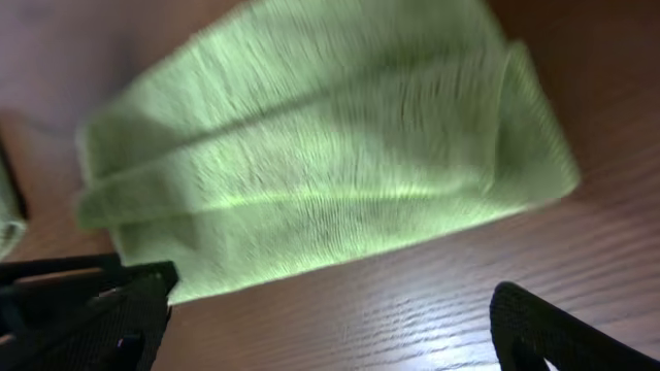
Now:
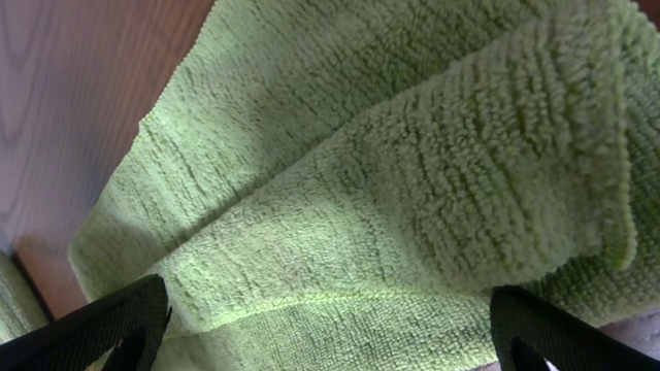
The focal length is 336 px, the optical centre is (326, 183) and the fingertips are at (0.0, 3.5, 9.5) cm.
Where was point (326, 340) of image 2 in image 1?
[298, 226]
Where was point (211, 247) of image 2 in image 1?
[236, 145]
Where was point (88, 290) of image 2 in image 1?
[90, 164]
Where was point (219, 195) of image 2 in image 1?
[246, 111]
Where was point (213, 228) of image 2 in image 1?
[243, 132]
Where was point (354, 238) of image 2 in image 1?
[344, 155]
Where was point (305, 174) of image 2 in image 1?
[327, 107]
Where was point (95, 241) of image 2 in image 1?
[113, 125]
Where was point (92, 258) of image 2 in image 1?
[102, 138]
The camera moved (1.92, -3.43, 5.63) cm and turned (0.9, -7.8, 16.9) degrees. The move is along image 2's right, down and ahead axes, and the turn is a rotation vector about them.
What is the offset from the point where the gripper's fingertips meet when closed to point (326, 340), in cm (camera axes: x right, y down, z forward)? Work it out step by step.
Same point in image 1: (298, 226)
Lens distortion: small
Corrected for the turn = (298, 226) rotated by (-0.9, 7.8, -16.9) degrees = (358, 231)
Shift in y = 231 - 340 = -109 px
Pixels from centre = 231 - 183 = 48 px
Depth = (focal length * move down - pixels from centre * move ahead) / shift = (336 * (-3.43) - 48 * 5.63) / (-109) = (-1152.48 - 270.24) / (-109) = -1422.72 / (-109) = 13.1 cm
Right of the camera = (x - centre x) * depth / focal length = (326 - 326) * 13.1 / 336 = 0.0 cm
Down from the camera = (y - centre y) * depth / focal length = (340 - 183) * 13.1 / 336 = 6.1 cm
Offset = (right, down, depth) - fingertips = (0.0, 6.1, 13.1) - (0.0, 3.5, 9.5) = (0.0, 2.6, 3.6) cm
Between the fingers? no
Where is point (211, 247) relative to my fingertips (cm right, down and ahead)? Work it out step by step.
Same point in image 1: (236, 145)
Lens distortion: small
Corrected for the turn = (236, 145) rotated by (-0.9, 7.8, -16.9) degrees = (277, 172)
Shift in y = 172 - 247 = -75 px
Pixels from centre = 172 - 183 = -11 px
Depth = (focal length * move down - pixels from centre * move ahead) / shift = (336 * (-3.43) - (-11) * 5.63) / (-75) = (-1152.48 - (-61.93)) / (-75) = -1090.55 / (-75) = 14.5 cm
Right of the camera = (x - centre x) * depth / focal length = (211 - 326) * 14.5 / 336 = -5.0 cm
Down from the camera = (y - centre y) * depth / focal length = (247 - 183) * 14.5 / 336 = 2.8 cm
Offset = (right, down, depth) - fingertips = (-5.0, 2.8, 14.5) - (0.0, 3.5, 9.5) = (-5.0, -0.7, 5.0) cm
Between the fingers? no
